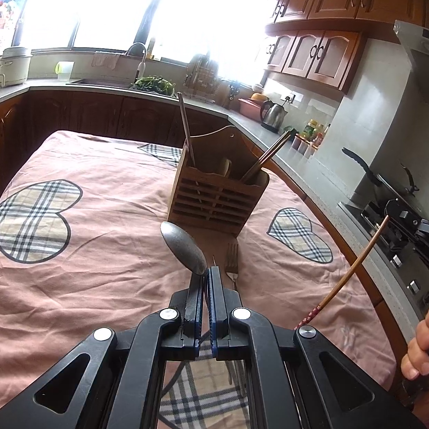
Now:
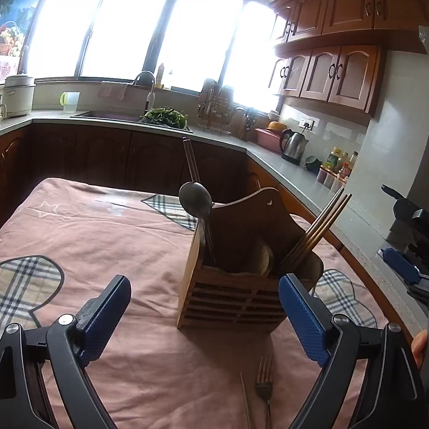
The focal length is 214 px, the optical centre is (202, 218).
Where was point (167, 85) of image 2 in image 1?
[157, 56]
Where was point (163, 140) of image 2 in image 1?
[151, 105]
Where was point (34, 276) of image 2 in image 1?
[58, 192]
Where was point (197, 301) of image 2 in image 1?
[182, 195]
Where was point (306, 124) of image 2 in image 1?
[287, 97]
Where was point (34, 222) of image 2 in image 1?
[52, 160]
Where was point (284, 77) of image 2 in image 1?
[269, 54]
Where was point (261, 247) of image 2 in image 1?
[225, 160]
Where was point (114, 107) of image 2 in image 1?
[106, 76]
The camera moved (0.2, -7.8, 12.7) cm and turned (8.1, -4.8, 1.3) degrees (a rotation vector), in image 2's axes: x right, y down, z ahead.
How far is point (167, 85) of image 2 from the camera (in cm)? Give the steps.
Same point in image 1: (157, 56)
Lens distortion: too large to triangulate
Depth by eye ≈ 149.2 cm
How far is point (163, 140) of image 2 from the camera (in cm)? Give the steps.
Same point in image 1: (151, 105)
Lens distortion: too large to triangulate
Depth by eye ≈ 117.0 cm
